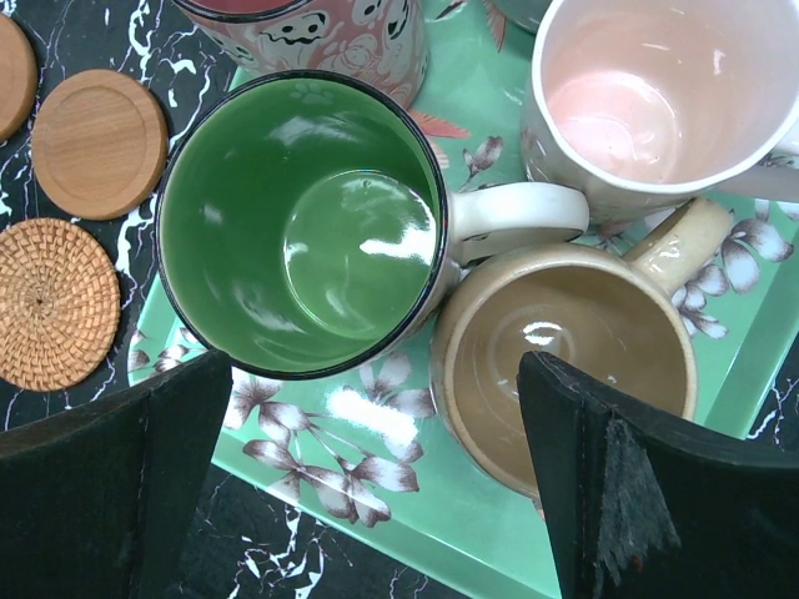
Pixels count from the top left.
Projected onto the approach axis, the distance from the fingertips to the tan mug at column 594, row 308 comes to 4.9 cm.
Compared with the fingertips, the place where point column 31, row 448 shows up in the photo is lower.
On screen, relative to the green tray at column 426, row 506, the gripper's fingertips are higher.
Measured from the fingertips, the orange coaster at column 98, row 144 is 25.3 cm away.
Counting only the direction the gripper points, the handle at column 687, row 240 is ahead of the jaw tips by 4.3 cm.
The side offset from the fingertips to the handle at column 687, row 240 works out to 11.0 cm to the right.
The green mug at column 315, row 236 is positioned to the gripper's left.
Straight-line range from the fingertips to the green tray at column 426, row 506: 15.0 cm.
